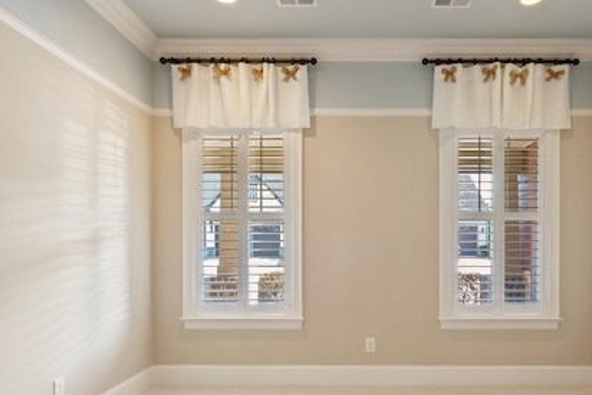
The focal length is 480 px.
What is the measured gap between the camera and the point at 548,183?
367 centimetres

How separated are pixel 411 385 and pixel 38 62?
3.32 meters

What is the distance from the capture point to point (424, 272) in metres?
3.73

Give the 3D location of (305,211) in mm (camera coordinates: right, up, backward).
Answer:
(87, -122, -3883)

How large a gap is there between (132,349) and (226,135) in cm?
181

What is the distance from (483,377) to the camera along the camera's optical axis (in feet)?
11.8

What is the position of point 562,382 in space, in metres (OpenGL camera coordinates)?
(2.14, -1.49, -3.51)

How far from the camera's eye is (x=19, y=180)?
271cm

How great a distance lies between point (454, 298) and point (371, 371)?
35.4 inches

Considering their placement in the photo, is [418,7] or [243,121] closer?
[418,7]

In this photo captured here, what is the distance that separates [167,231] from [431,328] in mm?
2284

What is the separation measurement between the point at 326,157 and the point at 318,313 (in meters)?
1.27

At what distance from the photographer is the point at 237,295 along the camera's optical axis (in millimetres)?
3930

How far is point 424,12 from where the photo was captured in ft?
11.1

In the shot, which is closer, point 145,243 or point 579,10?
point 579,10

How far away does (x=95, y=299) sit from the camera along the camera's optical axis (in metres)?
3.29

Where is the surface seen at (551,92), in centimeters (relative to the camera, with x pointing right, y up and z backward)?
(203, 84, -367)

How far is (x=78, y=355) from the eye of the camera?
309 cm

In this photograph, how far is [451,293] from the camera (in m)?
3.68

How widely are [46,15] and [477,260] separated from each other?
3.32 m
